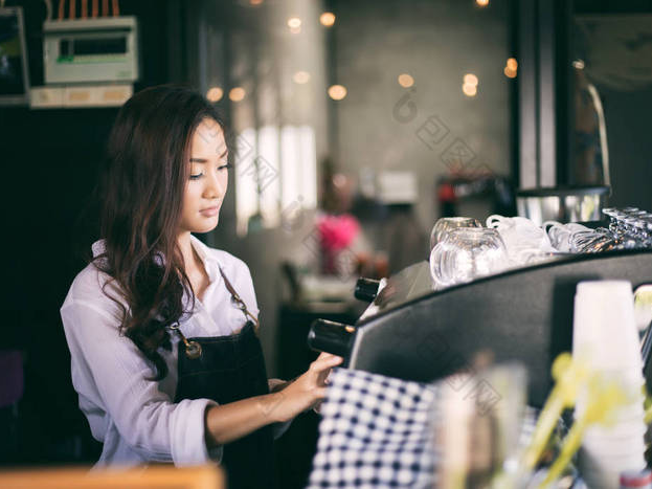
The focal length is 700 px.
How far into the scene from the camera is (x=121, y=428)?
1289 millimetres

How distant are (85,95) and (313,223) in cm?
341

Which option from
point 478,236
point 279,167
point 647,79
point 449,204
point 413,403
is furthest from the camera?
point 449,204

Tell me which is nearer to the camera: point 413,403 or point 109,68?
point 413,403

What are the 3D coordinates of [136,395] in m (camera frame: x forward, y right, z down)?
(1.30, -0.35, 0.28)

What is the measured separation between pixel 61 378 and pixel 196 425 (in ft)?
5.34

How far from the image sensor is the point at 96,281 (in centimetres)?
141

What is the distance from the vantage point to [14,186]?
106 inches

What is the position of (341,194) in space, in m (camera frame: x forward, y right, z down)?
(6.39, 0.14, -0.46)

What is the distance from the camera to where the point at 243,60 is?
378 centimetres

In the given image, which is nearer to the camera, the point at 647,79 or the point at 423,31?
the point at 647,79

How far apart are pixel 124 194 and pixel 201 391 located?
1.48 feet

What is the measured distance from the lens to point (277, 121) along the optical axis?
15.1 ft

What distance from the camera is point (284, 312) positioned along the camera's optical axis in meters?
4.45

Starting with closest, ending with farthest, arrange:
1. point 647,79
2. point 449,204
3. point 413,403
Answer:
point 413,403
point 647,79
point 449,204

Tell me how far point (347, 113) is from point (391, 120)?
44 cm

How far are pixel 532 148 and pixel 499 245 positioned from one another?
1.52 metres

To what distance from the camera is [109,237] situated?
1.51m

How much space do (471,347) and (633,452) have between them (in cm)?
23

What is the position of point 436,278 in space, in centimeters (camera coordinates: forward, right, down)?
(124, 20, 6)

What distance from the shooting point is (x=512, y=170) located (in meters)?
2.68

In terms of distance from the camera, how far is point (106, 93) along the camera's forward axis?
8.53 ft

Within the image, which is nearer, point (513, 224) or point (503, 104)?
point (513, 224)
